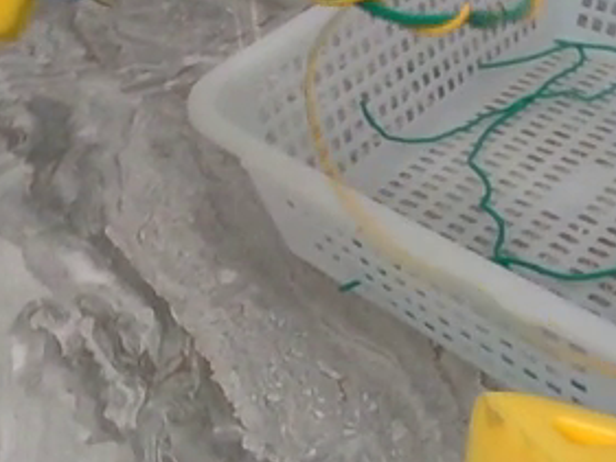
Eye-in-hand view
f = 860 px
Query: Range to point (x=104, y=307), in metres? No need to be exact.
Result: Looks like 0.45 m.
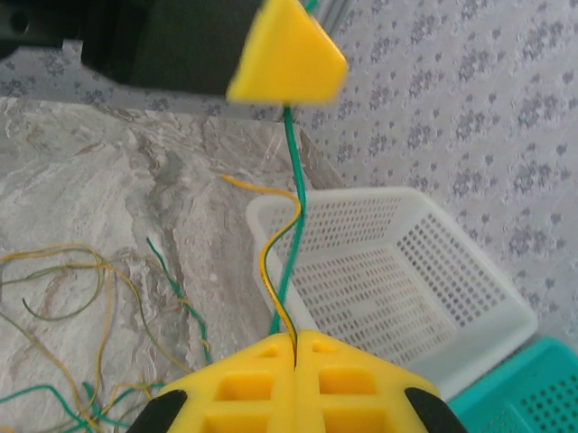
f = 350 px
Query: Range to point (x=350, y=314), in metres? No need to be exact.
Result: Looks like 0.47 m.
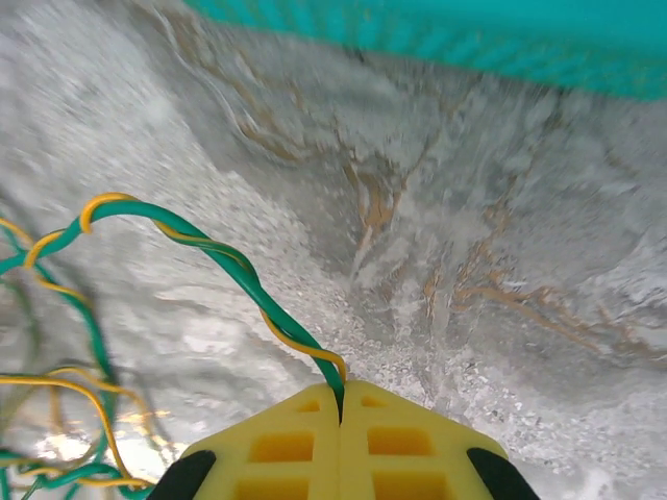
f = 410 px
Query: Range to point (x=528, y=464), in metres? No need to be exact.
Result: Looks like 0.17 m.
